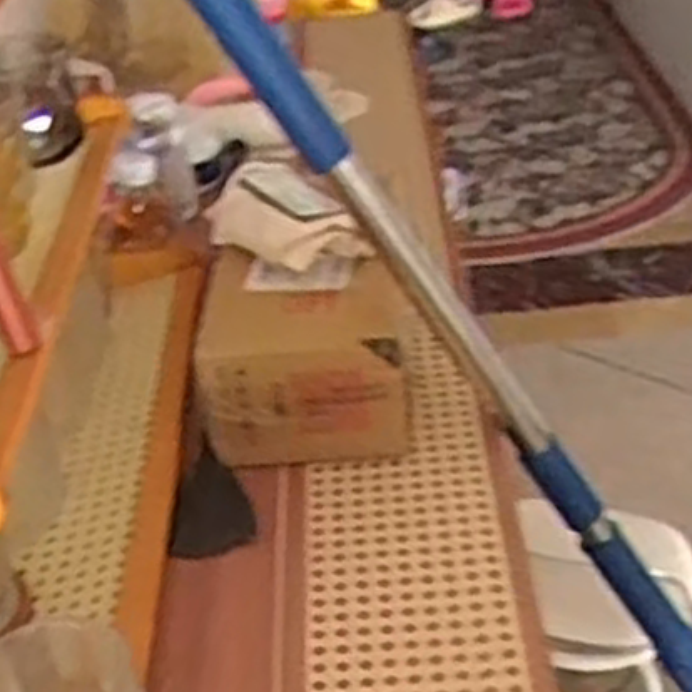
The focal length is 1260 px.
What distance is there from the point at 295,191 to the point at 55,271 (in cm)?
16.7

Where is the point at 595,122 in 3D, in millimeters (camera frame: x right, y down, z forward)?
(507, -453, 2588)

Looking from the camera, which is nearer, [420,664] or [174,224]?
[420,664]

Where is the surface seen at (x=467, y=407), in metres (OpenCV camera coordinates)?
(0.076, 0.038, 0.798)

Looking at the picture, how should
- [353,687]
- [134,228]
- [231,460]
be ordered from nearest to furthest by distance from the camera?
[353,687] < [231,460] < [134,228]

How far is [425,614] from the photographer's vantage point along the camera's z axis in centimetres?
68.3

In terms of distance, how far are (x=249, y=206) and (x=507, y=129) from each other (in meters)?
1.90

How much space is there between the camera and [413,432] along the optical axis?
78.5 centimetres

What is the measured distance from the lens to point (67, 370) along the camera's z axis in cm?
82.2

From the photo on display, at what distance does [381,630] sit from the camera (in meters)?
0.67

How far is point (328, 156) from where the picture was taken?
0.71 meters

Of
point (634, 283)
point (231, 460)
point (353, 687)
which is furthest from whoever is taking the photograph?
point (634, 283)

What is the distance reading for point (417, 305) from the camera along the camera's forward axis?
76.6 cm

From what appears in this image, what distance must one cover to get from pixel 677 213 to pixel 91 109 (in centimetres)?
157.3

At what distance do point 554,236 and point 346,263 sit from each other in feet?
5.06

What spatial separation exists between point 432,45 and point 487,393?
2213mm

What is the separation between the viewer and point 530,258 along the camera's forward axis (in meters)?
2.29

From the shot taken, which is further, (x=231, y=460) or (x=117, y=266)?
(x=117, y=266)

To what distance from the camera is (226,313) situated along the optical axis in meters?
0.79

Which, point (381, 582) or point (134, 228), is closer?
point (381, 582)

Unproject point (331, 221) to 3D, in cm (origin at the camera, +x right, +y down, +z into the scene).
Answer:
(-0.9, -7.9, 80.5)

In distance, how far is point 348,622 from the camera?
0.68 meters

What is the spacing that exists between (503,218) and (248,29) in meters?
1.76
